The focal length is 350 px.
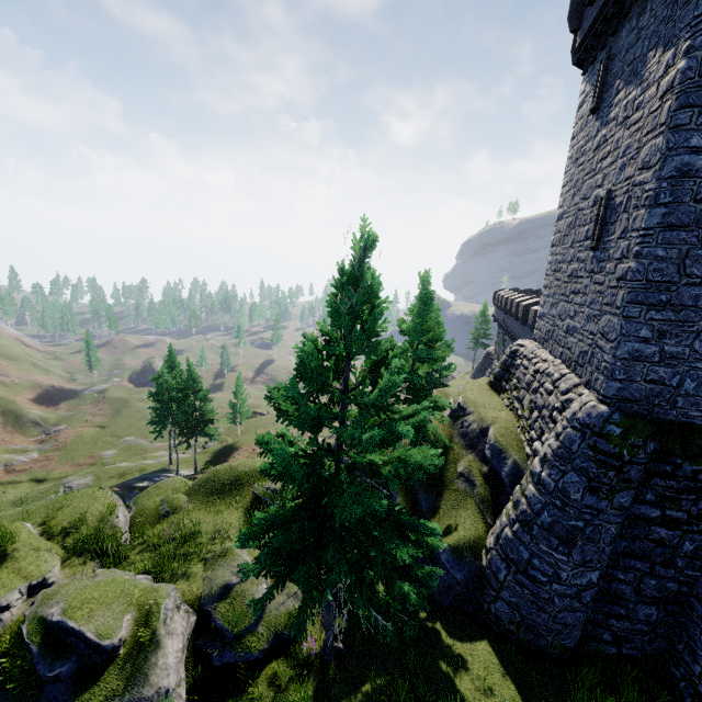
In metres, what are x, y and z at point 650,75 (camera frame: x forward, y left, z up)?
(10.42, -8.91, 8.19)

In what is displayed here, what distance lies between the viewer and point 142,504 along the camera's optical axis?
1912 cm

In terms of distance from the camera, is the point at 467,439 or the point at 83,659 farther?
the point at 467,439

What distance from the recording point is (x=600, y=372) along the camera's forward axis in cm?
1131

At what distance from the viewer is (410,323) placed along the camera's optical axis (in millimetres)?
15672

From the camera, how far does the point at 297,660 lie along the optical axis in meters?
10.8

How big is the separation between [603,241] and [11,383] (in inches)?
3725

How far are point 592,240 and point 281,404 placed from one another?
12.6m

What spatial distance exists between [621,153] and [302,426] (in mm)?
13641

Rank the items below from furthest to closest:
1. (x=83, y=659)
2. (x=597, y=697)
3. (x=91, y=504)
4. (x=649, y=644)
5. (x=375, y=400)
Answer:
(x=91, y=504) > (x=649, y=644) > (x=597, y=697) > (x=83, y=659) > (x=375, y=400)

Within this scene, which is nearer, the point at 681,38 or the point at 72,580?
the point at 681,38

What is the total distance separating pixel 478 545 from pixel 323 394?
32.2 ft

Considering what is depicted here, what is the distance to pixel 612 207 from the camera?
39.0ft

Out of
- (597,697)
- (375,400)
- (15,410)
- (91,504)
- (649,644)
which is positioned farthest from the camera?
(15,410)

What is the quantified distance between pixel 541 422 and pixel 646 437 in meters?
3.73

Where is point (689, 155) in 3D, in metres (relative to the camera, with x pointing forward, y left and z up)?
(9.02, -8.69, 5.03)

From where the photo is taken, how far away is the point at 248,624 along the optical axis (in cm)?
1106

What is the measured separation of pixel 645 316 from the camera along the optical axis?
10.0 meters

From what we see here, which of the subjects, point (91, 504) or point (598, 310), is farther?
point (91, 504)

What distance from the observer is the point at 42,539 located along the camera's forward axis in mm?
13211

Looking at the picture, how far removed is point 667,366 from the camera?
1016cm

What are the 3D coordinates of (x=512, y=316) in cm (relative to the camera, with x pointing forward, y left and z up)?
(3525, -1625, 347)

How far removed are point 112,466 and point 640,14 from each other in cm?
5901
